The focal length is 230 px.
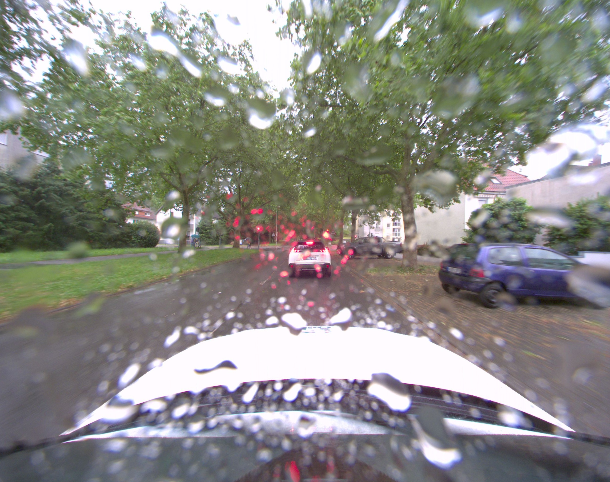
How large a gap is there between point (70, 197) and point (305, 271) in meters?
29.5

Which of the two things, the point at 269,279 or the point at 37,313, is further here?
the point at 269,279

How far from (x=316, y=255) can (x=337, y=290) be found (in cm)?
157

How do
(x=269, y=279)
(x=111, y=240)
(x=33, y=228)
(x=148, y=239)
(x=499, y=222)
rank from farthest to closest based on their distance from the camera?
1. (x=148, y=239)
2. (x=111, y=240)
3. (x=33, y=228)
4. (x=499, y=222)
5. (x=269, y=279)

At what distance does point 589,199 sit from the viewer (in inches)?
515

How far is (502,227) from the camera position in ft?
50.4

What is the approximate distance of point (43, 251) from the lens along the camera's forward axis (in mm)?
21102

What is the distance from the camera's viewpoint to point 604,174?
14.1 meters

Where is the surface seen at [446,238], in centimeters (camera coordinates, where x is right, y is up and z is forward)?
(1681, 18, 2802)

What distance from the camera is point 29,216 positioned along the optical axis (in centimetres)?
2036

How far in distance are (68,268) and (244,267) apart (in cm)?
714

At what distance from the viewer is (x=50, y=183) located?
21.7 m

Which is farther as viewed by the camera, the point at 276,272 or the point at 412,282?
the point at 276,272

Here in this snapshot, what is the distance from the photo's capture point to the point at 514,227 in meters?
15.3

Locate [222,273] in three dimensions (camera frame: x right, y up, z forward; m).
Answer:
(-4.04, -1.58, 10.65)

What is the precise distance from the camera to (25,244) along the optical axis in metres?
20.1

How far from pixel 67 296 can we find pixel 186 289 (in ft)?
8.51

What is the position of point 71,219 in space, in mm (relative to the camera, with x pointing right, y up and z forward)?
(-23524, 1952, 22602)

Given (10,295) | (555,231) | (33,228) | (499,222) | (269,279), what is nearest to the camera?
(10,295)

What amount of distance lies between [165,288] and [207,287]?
1350mm

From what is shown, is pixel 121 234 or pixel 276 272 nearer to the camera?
pixel 276 272

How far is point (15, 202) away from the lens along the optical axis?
65.8 feet

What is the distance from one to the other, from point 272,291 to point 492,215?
1629 cm
